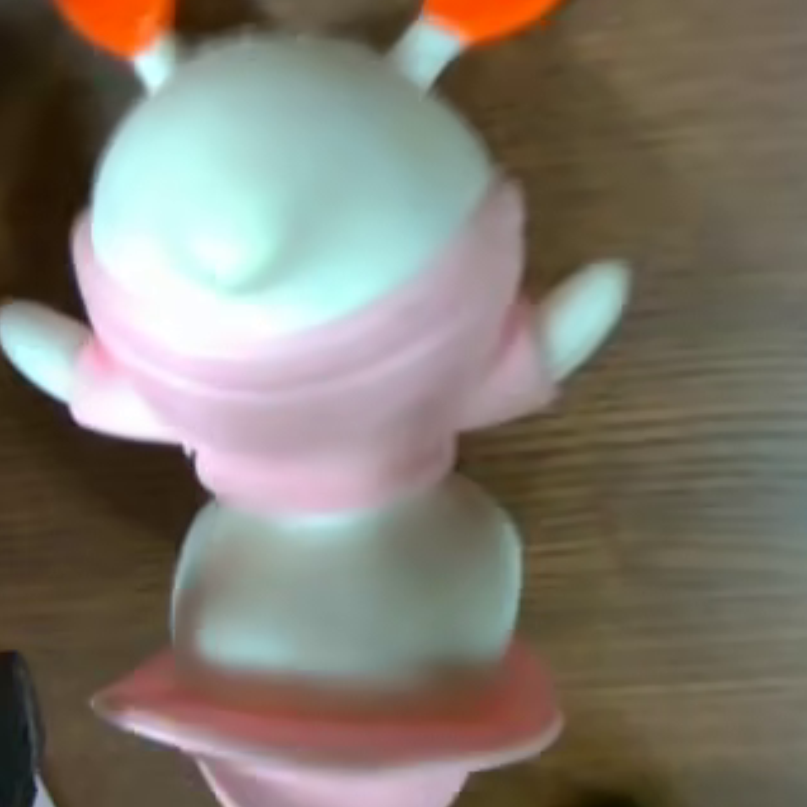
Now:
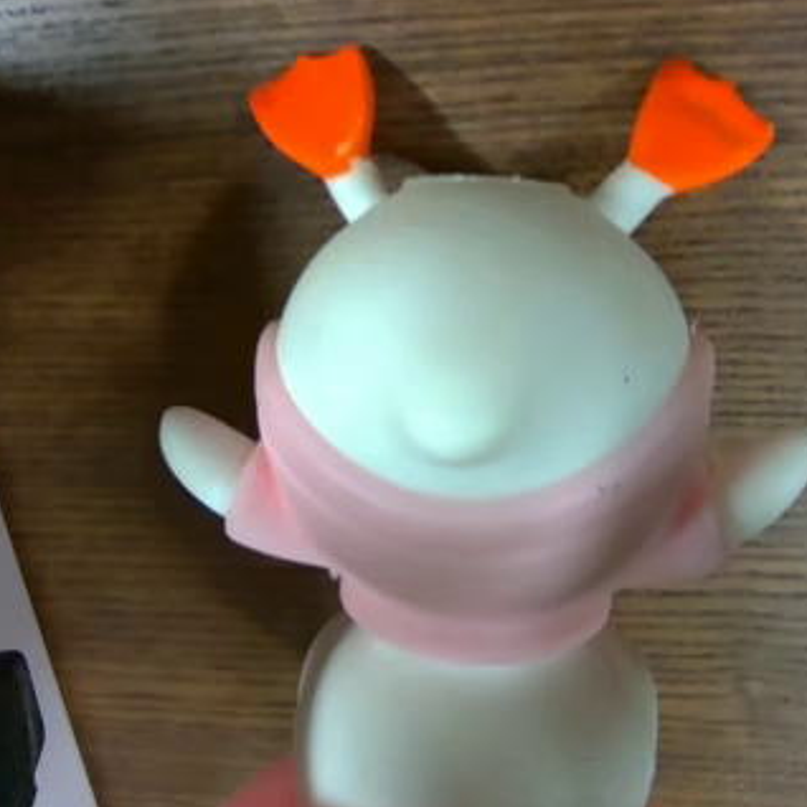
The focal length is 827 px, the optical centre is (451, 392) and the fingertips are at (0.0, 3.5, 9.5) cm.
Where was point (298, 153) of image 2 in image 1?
[102, 35]
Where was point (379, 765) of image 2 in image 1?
[251, 617]
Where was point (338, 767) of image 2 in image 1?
[214, 628]
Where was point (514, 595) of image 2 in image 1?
[340, 431]
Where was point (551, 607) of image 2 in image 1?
[383, 443]
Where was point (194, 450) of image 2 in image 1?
[31, 340]
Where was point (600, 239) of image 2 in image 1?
[387, 84]
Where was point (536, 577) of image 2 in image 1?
[354, 406]
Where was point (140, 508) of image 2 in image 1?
[10, 427]
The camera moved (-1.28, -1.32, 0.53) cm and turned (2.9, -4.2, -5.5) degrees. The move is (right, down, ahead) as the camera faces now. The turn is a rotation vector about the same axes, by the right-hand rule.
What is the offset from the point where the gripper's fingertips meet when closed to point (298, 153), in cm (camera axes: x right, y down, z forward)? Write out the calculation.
Match in image 1: (102, 35)
Lens distortion: small
With the camera's turn undone = (102, 35) rotated by (-2.9, 4.2, 5.5) degrees = (209, 65)
Shift in x = 209 - 298 = -89 px
Pixels from centre = 209 - 451 = -242 px
Depth = (focal length * move right - pixels from centre * move ahead) / shift = (827 * (-1.28) - (-242) * 0.53) / (-89) = (-1058.56 - (-128.26)) / (-89) = -930.3 / (-89) = 10.5 cm
Right of the camera = (x - centre x) * depth / focal length = (298 - 451) * 10.5 / 827 = -1.9 cm
Down from the camera = (y - centre y) * depth / focal length = (153 - 392) * 10.5 / 827 = -3.0 cm
From the fingertips = (right, down, depth) - fingertips = (-1.9, -3.0, 10.5) - (0.0, 3.5, 9.5) = (-1.9, -6.5, 1.0) cm
Between the fingers? no
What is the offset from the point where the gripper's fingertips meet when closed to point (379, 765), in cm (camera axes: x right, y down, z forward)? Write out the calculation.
Match in image 1: (251, 617)
Lens distortion: small
With the camera's turn undone = (251, 617) rotated by (-2.9, 4.2, 5.5) degrees = (289, 641)
Shift in y = 641 - 765 = -124 px
Pixels from centre = 641 - 392 = 249 px
Depth = (focal length * move down - pixels from centre * move ahead) / shift = (827 * (-1.32) - 249 * 0.53) / (-124) = (-1091.64 - 131.97) / (-124) = -1223.61 / (-124) = 9.9 cm
Right of the camera = (x - centre x) * depth / focal length = (379 - 451) * 9.9 / 827 = -0.9 cm
Down from the camera = (y - centre y) * depth / focal length = (765 - 392) * 9.9 / 827 = 4.5 cm
From the fingertips = (right, down, depth) - fingertips = (-0.9, 4.5, 9.9) - (0.0, 3.5, 9.5) = (-0.9, 1.0, 0.4) cm
Between the fingers? maybe
